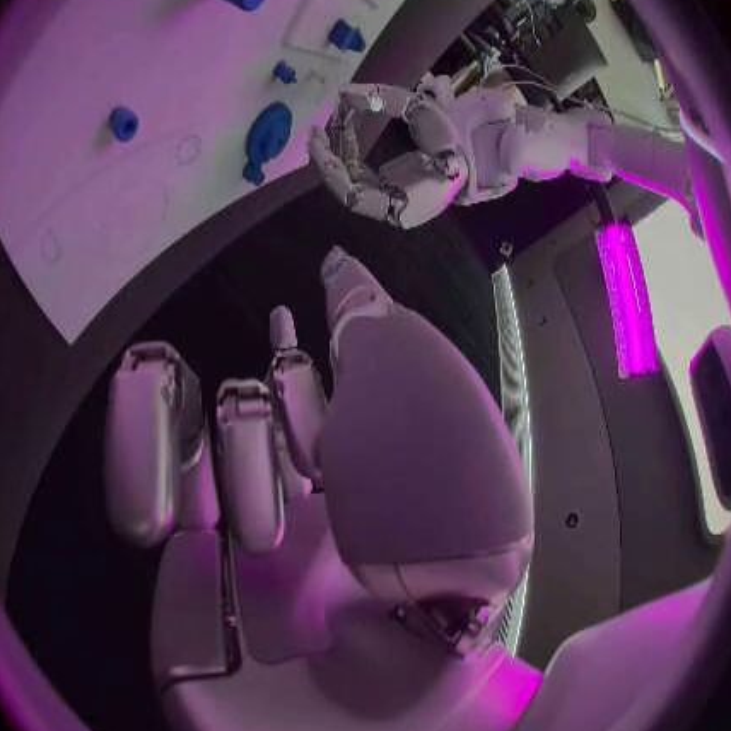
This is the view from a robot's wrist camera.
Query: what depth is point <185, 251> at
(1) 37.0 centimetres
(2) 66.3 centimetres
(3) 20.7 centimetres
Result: 3
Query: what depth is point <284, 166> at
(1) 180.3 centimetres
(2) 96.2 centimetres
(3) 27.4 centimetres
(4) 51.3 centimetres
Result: 3
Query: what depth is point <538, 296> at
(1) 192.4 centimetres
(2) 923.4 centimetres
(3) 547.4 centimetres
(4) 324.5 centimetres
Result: 1
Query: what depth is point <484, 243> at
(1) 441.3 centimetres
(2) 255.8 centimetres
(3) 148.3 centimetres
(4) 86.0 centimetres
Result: 2
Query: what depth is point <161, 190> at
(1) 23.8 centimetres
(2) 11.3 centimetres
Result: 2
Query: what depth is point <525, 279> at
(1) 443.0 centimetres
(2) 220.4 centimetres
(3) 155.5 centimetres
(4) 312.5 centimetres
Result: 2
